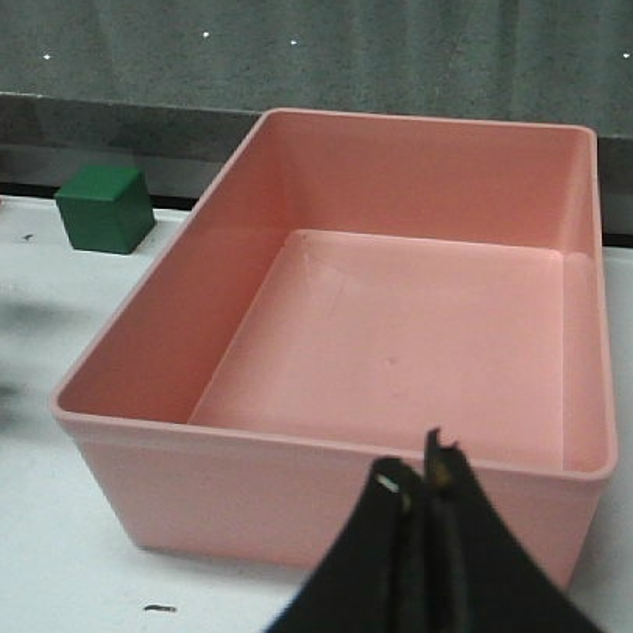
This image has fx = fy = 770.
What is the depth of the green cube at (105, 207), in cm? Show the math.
Real span ≈ 6.7 cm
Opposite edges: (105, 166), (105, 251)
Span in pixels = 251 - 166 = 85 px
Distance = focal length * real span / span in pixels = 770 * 6.7 / 85 = 60.7 cm
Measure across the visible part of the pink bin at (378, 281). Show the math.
Real span ≈ 23.7 cm
Opposite edges: (109, 322), (608, 358)
Span in pixels = sqrt((608 - 109)^2 + (358 - 322)^2) = 500 px
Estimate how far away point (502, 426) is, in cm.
45.1
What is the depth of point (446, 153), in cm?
55.7
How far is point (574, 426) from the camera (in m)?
0.405
